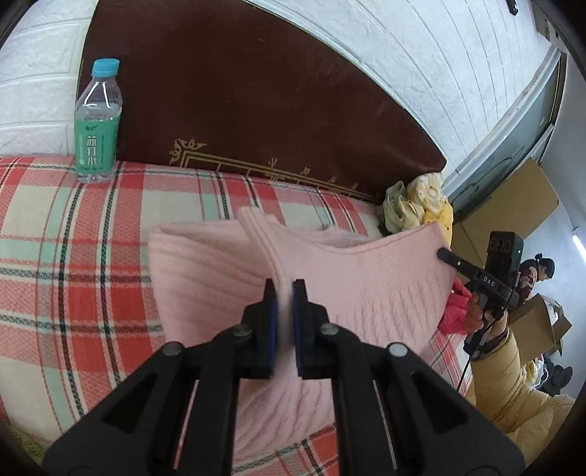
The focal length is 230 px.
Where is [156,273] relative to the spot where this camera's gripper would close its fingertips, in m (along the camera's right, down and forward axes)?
(-0.103, -0.001, 0.031)

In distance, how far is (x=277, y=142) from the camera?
325mm

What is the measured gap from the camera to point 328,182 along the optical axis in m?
0.445

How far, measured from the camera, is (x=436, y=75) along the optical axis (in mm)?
289

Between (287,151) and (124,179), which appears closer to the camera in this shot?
(124,179)

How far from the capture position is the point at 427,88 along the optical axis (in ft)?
1.043

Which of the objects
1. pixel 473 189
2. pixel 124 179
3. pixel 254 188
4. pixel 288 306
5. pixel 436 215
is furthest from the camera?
pixel 473 189

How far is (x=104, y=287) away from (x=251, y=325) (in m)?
0.164

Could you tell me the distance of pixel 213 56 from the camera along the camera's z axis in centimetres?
18.6

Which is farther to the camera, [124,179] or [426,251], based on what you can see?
[426,251]

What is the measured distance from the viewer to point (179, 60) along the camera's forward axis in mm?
174

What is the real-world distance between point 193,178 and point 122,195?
0.103 m

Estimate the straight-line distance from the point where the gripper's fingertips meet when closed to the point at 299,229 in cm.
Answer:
20.9

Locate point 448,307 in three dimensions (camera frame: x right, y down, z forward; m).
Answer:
(0.400, 0.185, 0.421)

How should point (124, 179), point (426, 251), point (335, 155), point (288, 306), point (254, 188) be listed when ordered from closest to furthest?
1. point (288, 306)
2. point (124, 179)
3. point (426, 251)
4. point (254, 188)
5. point (335, 155)

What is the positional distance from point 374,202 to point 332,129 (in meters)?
0.291

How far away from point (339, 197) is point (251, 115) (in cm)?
26.2

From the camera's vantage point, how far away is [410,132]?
0.385m

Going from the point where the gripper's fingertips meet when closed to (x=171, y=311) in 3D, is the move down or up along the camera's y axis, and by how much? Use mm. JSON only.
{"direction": "down", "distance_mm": 26}

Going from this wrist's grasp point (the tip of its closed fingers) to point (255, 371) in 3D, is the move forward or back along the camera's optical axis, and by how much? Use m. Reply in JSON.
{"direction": "back", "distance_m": 0.063}

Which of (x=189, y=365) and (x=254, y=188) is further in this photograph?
(x=254, y=188)

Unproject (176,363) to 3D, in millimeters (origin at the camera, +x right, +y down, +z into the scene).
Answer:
(-36, 44, 60)

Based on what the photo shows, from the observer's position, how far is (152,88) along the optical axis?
187 mm

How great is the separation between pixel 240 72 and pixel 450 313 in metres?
0.622

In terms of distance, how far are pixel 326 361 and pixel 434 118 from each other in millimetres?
566

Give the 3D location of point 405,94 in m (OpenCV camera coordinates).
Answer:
(0.230, -0.260, 0.326)

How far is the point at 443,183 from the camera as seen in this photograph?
0.717 meters
